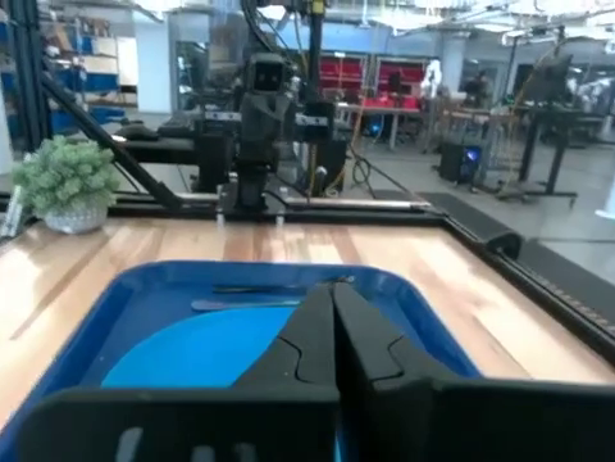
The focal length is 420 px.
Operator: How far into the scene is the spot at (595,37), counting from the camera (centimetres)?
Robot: ~453.8 cm.
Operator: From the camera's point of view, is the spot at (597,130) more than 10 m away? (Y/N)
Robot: N.
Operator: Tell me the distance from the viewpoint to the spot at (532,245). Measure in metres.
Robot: ~3.285 m.
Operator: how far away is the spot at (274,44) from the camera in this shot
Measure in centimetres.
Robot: ~65.2 cm.
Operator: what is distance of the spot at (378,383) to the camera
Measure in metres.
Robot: ~0.062 m.
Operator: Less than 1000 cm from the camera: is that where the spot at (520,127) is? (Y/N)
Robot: Y.
